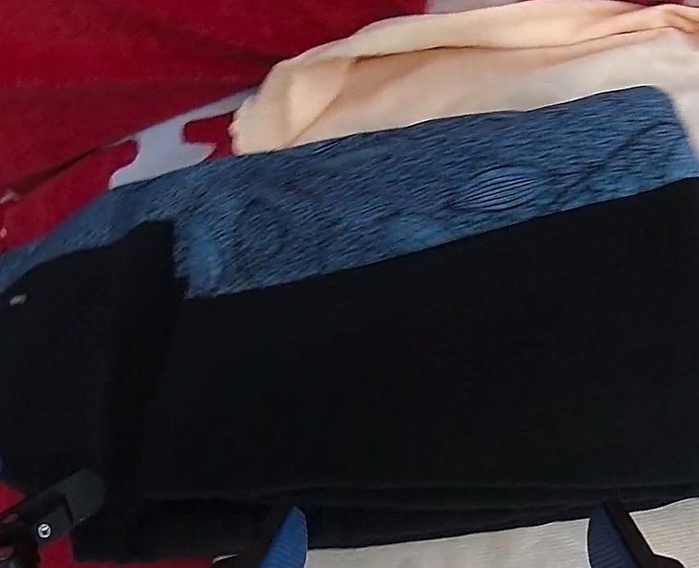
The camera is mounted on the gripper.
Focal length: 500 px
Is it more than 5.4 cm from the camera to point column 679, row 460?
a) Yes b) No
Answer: a) Yes
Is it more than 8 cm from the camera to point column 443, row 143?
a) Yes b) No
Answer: a) Yes
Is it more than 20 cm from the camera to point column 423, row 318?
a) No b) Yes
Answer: a) No
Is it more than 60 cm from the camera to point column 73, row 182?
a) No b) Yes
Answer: a) No
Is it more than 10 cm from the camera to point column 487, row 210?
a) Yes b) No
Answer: a) Yes
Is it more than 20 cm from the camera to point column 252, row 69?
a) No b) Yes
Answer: b) Yes
